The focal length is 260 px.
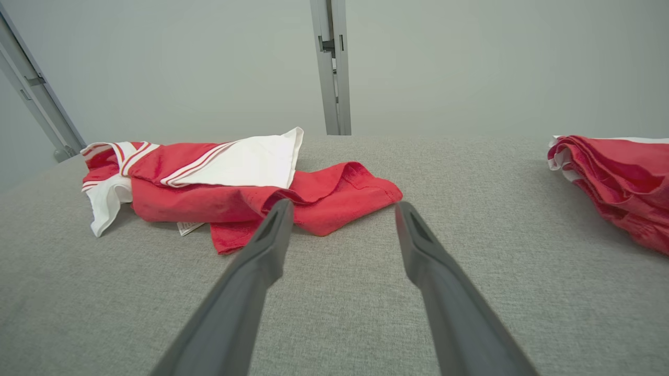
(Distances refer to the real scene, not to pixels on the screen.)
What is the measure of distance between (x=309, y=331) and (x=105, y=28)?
3.324ft

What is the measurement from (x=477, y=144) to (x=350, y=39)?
1.397 feet

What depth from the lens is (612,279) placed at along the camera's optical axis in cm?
18.3

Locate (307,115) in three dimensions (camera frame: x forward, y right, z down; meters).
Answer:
(0.760, -0.077, -0.213)

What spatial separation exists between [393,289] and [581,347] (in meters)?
0.120

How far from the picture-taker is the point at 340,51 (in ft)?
2.130

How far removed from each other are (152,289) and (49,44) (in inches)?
42.82

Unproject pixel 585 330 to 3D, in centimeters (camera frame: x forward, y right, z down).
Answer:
(15.7, 16.4, 9.3)

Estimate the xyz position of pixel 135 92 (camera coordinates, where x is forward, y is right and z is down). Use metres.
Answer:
(0.817, -0.644, -0.308)

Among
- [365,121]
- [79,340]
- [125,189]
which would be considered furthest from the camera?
[365,121]

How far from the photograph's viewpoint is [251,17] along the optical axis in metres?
0.638

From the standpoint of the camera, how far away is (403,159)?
1.150 feet

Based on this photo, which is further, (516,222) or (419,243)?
(516,222)

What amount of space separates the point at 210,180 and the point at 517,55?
70.5 cm

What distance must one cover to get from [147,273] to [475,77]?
29.06 inches

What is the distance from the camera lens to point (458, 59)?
60.8 cm

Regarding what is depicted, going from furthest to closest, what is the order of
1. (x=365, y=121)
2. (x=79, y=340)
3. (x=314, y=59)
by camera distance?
(x=365, y=121)
(x=314, y=59)
(x=79, y=340)

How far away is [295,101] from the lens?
29.20 inches

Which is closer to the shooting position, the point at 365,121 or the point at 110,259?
the point at 110,259

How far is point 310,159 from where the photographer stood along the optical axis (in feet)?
1.213

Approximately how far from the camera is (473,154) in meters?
0.350

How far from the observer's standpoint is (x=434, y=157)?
351 mm

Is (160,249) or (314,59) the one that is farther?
(314,59)
